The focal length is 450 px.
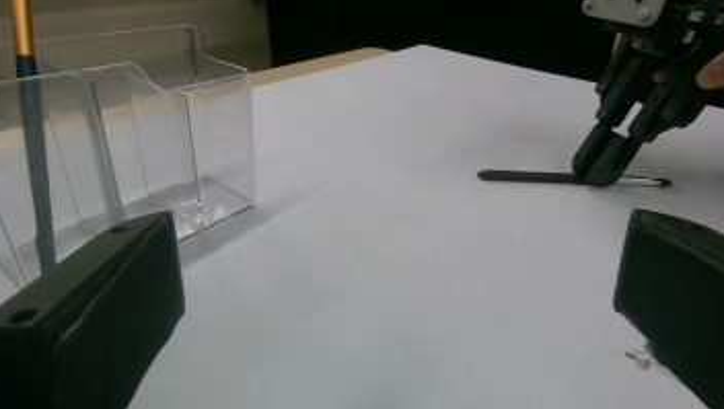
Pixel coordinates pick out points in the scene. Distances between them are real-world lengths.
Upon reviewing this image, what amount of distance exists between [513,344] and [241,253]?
0.142 meters

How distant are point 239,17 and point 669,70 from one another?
70.93 inches

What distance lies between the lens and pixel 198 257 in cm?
23.3

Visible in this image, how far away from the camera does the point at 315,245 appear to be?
251mm

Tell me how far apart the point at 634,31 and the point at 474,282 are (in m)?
0.191

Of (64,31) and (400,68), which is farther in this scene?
(64,31)

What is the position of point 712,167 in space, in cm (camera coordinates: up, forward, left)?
(3.2, 38.1, -29.9)

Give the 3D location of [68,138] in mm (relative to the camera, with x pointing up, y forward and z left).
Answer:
(26, 175, 118)

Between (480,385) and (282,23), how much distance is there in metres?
1.477

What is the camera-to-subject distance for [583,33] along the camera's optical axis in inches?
44.81

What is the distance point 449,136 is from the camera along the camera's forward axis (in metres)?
0.403

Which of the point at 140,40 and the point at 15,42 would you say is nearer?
the point at 15,42

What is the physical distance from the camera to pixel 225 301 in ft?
0.686

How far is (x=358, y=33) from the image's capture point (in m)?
1.615

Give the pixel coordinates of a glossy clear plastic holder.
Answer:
(124,136)

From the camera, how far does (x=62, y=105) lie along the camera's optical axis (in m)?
0.169

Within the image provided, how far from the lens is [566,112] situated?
484 mm

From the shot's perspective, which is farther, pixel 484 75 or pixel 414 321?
pixel 484 75
